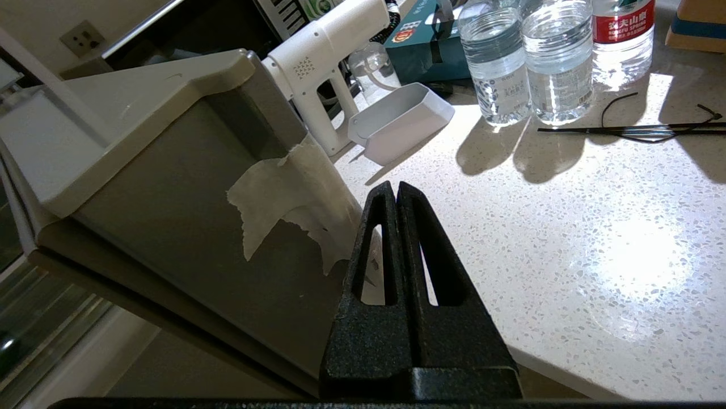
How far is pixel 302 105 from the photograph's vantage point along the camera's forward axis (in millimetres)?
668

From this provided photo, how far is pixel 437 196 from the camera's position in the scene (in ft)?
1.723

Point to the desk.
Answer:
[596,238]
